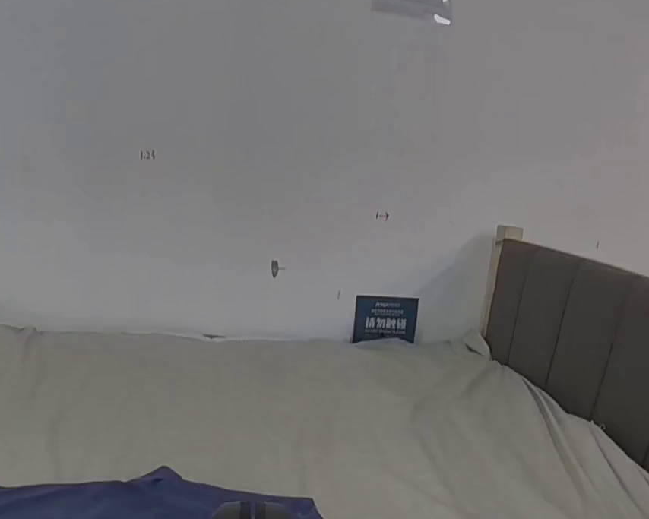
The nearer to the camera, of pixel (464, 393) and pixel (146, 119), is pixel (464, 393).
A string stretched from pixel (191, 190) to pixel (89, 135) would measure 320mm.
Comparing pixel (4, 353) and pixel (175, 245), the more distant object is pixel (175, 245).
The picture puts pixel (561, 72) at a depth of 1147mm.
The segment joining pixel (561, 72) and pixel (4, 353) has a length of 1692mm.
